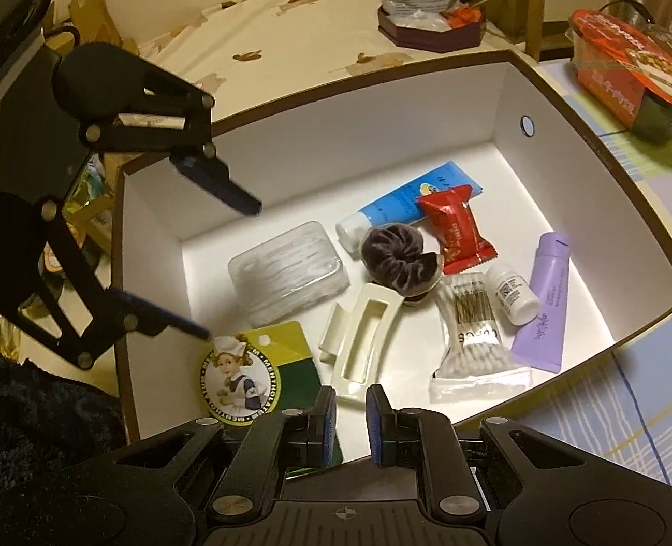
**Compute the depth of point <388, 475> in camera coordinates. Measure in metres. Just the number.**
0.244

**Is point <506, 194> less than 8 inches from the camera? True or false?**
false

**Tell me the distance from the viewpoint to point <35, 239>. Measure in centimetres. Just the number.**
12.3

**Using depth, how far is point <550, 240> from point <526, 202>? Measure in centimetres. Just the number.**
6.2

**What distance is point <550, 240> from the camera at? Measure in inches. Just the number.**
11.1

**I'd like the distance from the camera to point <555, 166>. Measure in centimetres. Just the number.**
27.8

